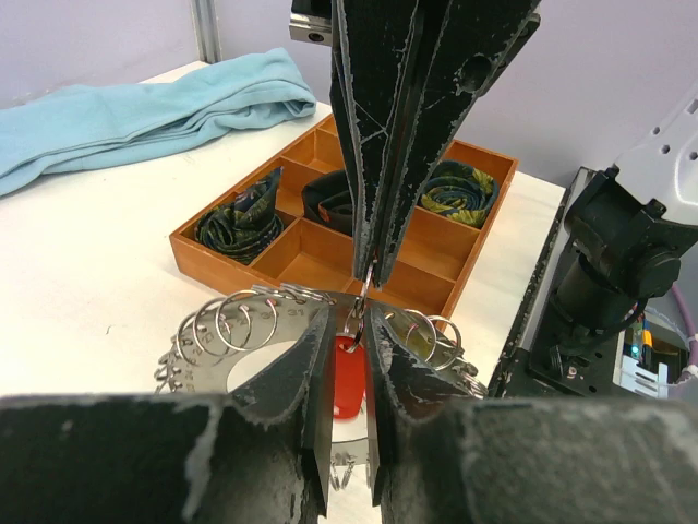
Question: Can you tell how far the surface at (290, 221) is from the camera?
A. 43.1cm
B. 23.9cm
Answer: A.

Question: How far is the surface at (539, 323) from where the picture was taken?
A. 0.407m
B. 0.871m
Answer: A.

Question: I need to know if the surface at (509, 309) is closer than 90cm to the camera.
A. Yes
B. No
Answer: A.

